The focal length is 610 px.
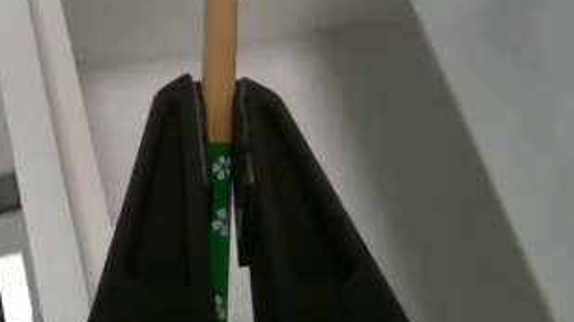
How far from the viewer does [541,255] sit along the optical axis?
279mm

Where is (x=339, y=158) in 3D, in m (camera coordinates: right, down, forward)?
(0.035, -0.003, 0.461)

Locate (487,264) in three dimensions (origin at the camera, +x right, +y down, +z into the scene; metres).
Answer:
(0.136, 0.072, 0.470)

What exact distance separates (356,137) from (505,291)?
0.15 metres

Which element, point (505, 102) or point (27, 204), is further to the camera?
point (505, 102)

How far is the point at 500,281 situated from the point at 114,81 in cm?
30.5

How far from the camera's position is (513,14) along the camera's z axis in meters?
0.26

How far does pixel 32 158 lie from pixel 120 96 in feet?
0.68

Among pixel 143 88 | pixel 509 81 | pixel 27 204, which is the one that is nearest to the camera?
pixel 27 204

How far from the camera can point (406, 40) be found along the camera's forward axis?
501 mm

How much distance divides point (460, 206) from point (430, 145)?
0.05 meters

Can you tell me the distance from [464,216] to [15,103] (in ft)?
1.13

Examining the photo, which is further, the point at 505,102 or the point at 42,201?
the point at 505,102

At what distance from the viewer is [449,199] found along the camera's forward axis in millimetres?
476

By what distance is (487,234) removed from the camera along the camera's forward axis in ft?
1.56

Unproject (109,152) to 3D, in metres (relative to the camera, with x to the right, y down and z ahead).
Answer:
(-0.121, -0.005, 0.404)

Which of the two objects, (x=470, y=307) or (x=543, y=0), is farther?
(x=470, y=307)

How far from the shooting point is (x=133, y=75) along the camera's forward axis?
16.87 inches

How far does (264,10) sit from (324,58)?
6.6cm

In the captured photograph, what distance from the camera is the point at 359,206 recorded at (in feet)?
1.49

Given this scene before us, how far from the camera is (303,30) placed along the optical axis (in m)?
0.48

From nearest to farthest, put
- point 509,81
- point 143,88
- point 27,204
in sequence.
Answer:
1. point 27,204
2. point 509,81
3. point 143,88

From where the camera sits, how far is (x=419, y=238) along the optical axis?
461 millimetres
